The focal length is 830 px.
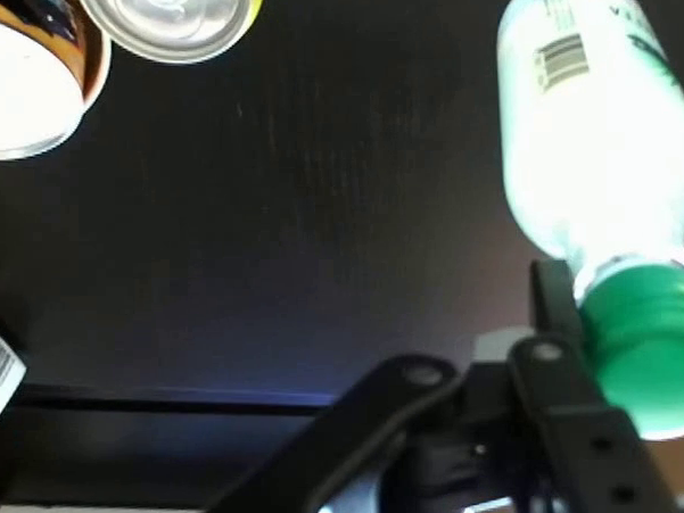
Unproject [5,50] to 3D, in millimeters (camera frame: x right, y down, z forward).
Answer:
(-127, -80, 346)

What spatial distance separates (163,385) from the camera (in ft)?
1.99

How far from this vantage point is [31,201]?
0.51 meters

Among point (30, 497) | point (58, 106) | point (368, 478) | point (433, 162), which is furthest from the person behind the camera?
point (30, 497)

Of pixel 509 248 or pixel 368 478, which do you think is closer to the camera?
pixel 368 478

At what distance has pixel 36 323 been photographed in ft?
1.88

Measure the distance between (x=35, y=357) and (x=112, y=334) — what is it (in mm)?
55

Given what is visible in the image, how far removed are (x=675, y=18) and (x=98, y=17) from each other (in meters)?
0.28

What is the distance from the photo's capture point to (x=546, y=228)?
181 mm

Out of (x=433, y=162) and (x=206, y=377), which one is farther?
(x=206, y=377)

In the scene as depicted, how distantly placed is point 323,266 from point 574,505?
0.45 meters

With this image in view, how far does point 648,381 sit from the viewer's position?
0.13 meters

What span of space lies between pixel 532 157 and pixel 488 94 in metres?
0.27

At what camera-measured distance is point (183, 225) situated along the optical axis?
0.52 meters

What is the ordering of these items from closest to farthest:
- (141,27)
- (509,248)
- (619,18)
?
1. (619,18)
2. (141,27)
3. (509,248)

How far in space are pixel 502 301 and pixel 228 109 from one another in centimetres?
21.3

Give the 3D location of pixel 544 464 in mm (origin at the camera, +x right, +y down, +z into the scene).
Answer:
(24, 24, 96)

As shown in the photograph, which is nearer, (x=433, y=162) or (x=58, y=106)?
(x=58, y=106)

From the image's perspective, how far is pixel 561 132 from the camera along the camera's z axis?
181mm

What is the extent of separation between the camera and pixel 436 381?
0.388ft

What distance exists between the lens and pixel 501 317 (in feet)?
1.81

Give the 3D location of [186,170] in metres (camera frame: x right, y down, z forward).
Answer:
(-0.086, -0.049, 0.491)

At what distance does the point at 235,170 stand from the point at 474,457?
38.7 cm
